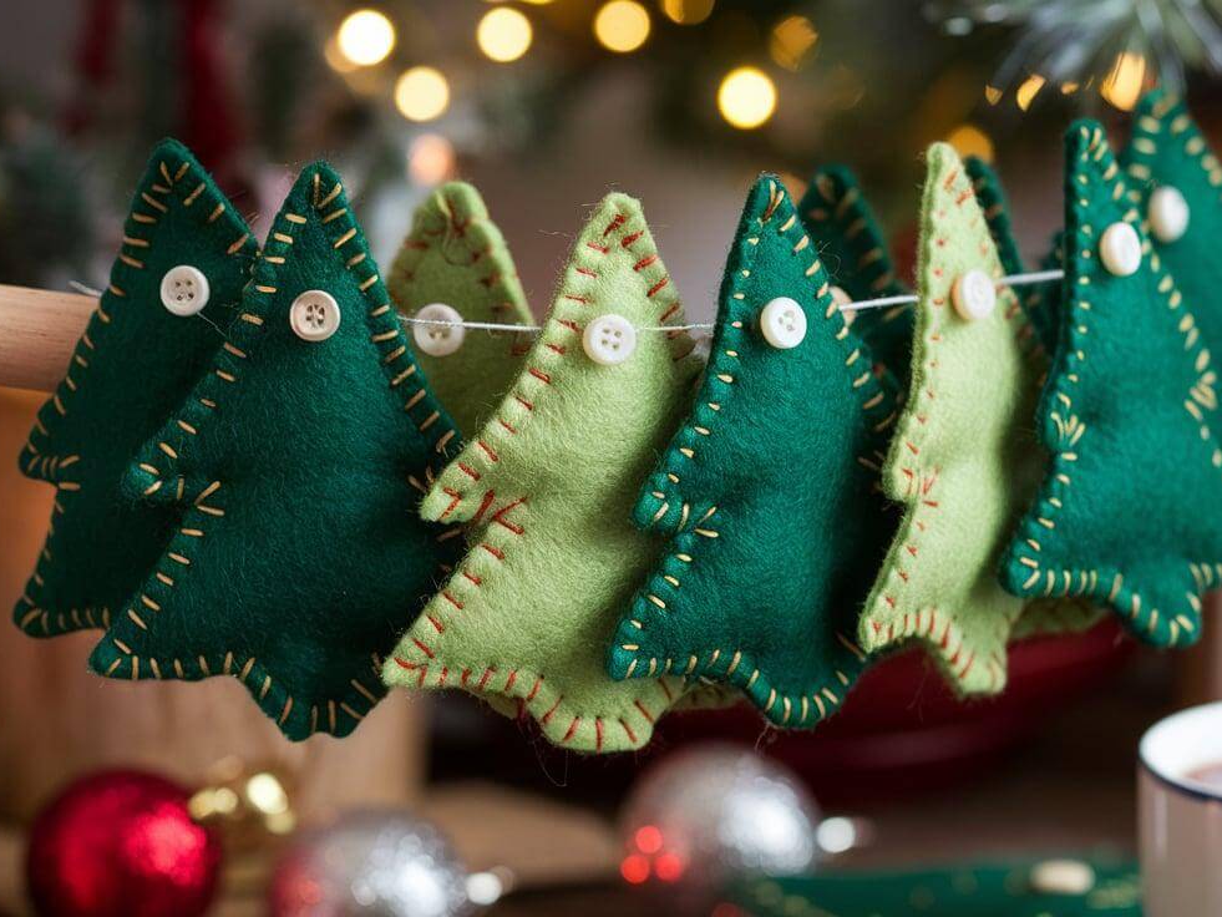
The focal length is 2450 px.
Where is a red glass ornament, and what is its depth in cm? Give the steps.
Pixel: (122, 850)
Endpoints: (29, 845), (219, 855)
Apparent size = √((219 - 29)² + (855 - 845)²) = 190 px
Physical size ≈ 5.5 cm
Distance from the camera = focal length × physical size / apparent size = 2450 × 5.5 / 190 = 70.9 cm
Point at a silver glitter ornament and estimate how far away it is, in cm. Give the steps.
Pixel: (715, 822)
Endpoints: (622, 836), (816, 806)
Apparent size = √((816 - 622)² + (836 - 806)²) = 196 px
Physical size ≈ 6.1 cm
Distance from the camera = focal length × physical size / apparent size = 2450 × 6.1 / 196 = 76.2 cm
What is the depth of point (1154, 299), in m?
0.49
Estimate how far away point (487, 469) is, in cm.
43.7
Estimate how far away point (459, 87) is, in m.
0.84
